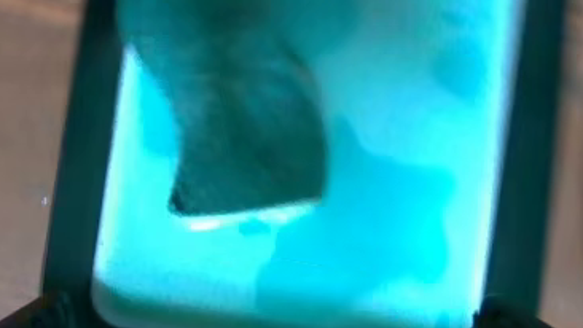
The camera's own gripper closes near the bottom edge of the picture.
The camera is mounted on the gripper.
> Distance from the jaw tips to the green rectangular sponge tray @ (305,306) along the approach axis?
102 mm
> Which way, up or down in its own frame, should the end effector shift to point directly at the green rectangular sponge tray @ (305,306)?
down
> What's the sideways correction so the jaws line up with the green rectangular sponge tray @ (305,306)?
14 mm right
